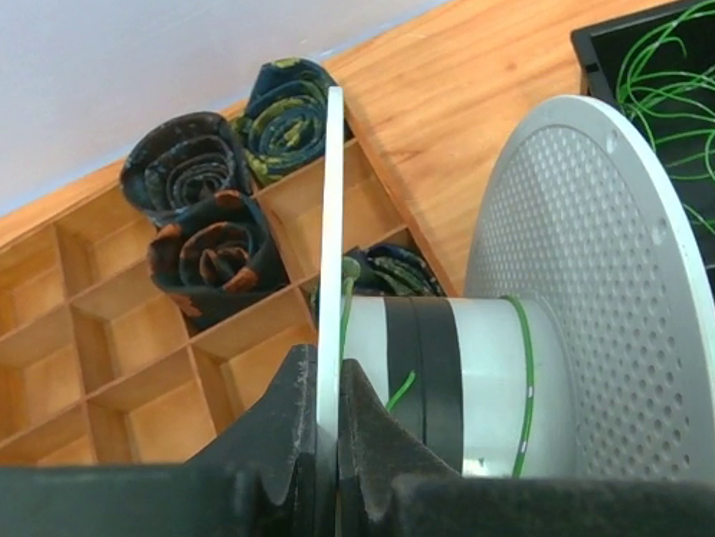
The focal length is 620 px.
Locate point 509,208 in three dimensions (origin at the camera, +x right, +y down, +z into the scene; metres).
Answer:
(0.048, -0.019, 0.201)

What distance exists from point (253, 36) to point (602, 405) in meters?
0.48

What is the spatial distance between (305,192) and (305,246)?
4.1 centimetres

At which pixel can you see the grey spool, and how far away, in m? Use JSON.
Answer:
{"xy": [574, 298], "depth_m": 0.154}

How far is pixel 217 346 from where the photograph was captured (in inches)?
16.90

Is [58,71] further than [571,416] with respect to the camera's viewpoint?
Yes

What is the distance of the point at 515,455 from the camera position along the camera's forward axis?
0.496ft

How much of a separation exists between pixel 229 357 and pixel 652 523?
0.43 metres

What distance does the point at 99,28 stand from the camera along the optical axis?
0.48m

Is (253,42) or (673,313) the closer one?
(673,313)

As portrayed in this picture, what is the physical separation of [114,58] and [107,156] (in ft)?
0.36

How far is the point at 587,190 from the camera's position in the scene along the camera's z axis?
151 millimetres

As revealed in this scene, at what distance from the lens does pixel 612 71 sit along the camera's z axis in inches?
16.29

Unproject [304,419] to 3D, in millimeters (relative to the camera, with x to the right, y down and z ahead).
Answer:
(-9, 24, 98)

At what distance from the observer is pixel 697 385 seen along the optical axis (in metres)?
0.10

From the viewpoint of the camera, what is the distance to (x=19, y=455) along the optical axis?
43.2cm

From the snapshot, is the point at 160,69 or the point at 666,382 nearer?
the point at 666,382

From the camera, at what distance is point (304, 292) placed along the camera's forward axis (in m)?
0.41
